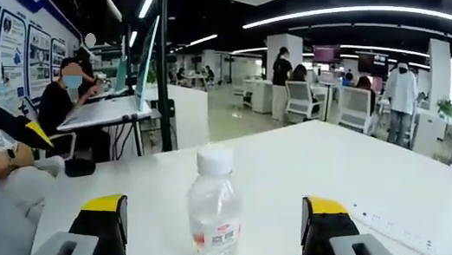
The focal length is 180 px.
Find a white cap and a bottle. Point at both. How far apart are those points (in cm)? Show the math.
White cap: at (215, 159), depth: about 15.3 cm
Bottle: at (215, 201), depth: about 15.5 cm
Offset in the image plane: about 4.2 cm
Depth offset = 15.5 - 15.3 = 0.2 cm
Total distance = sqrt(offset in the image plane^2 + depth offset^2) = sqrt(4.2^2 + 0.2^2) = 4.2 cm
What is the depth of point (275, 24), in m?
5.074
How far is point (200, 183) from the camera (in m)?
0.166
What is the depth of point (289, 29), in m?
5.229
